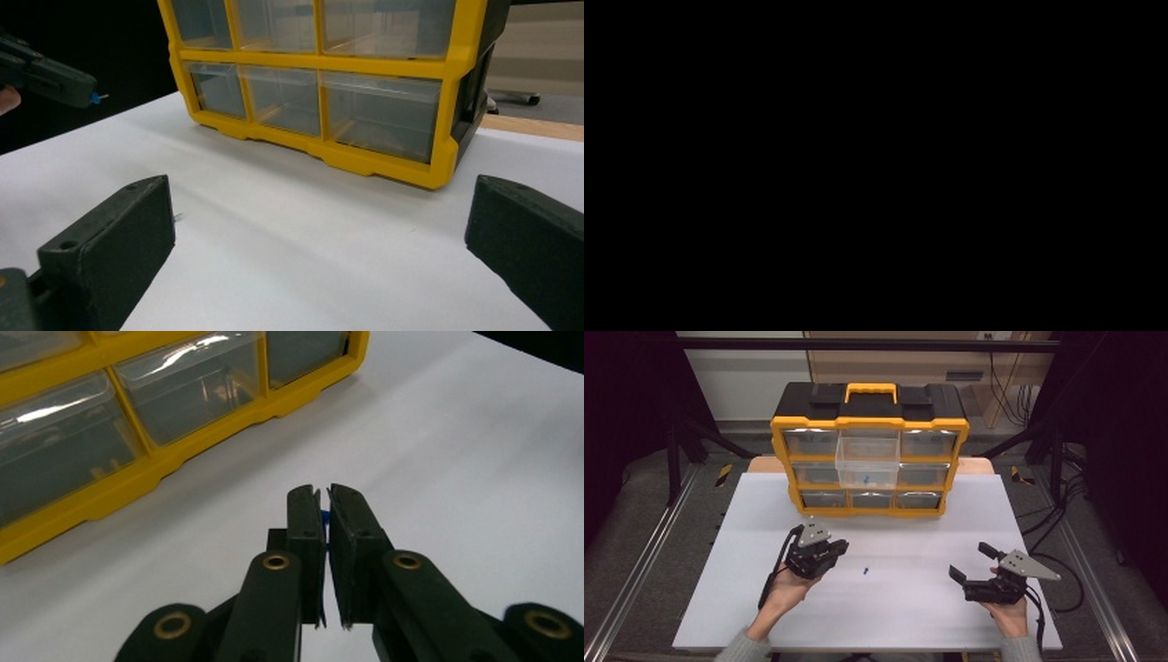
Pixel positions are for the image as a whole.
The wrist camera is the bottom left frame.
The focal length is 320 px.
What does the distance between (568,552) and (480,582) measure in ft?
0.26

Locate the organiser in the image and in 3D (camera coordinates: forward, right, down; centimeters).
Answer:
(160, 456), at (25.6, -10.8, -3.3)

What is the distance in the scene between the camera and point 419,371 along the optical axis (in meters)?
0.38

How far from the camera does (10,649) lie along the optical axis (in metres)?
0.19

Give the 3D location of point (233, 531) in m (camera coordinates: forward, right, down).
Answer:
(0.246, -0.046, 0.027)

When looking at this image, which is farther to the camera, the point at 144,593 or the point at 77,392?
the point at 144,593

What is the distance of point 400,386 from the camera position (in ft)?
1.19

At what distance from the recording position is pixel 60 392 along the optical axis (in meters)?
0.18

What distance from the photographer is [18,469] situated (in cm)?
19.7

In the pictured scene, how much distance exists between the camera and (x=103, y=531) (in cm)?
24.2

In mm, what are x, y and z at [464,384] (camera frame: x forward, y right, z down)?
(366, 200, -130)

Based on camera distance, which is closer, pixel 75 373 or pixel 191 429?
pixel 75 373

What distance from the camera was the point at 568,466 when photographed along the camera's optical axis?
0.29 metres

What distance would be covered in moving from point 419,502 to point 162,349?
0.739 ft

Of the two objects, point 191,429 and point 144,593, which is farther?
point 191,429

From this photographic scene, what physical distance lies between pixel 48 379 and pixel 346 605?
0.20 m

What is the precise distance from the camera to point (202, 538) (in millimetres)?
241

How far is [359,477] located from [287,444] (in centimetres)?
7.5
